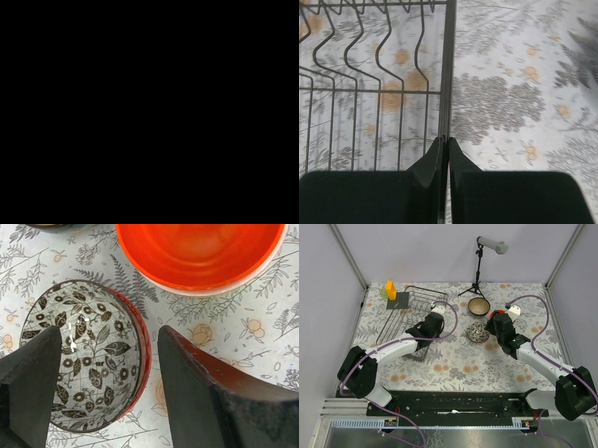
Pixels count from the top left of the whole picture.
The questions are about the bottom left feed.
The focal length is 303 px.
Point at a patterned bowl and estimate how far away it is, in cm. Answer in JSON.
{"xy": [91, 354], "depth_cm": 28.3}
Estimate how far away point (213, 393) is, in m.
0.070
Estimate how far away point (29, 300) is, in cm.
34.2
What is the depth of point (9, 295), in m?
0.353
